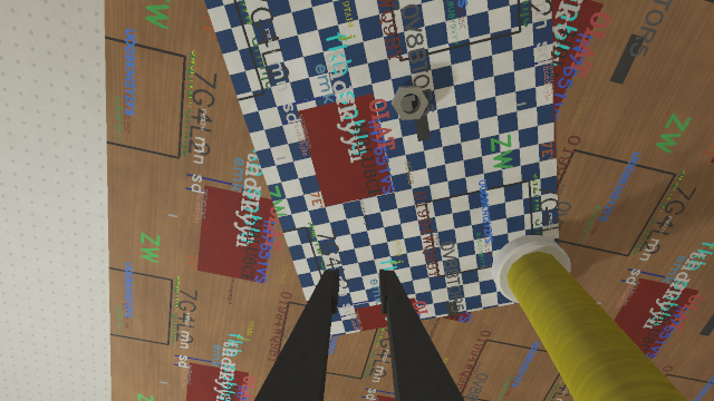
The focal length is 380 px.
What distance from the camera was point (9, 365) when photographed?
1.428 m

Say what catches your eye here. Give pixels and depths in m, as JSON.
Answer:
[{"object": "nut", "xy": [420, 106], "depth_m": 0.385}]

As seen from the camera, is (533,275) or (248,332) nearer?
(533,275)

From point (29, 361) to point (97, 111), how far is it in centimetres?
105.5

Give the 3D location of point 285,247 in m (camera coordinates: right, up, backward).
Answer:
(-0.090, -0.059, -0.468)

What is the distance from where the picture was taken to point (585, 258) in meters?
0.473

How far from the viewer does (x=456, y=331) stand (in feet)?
1.695

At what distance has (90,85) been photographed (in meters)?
1.041

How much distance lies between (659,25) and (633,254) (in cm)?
26.5

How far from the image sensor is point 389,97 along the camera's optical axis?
1.307 feet

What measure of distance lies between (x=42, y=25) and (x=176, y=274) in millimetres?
953

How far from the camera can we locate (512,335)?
519mm

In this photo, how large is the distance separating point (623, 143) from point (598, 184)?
0.167ft

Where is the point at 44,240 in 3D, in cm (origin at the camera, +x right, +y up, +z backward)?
(-101.9, -12.9, -122.4)

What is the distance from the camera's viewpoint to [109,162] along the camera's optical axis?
0.427 m

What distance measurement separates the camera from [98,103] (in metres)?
1.059

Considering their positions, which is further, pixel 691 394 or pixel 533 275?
pixel 691 394

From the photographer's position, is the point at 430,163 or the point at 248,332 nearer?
the point at 430,163
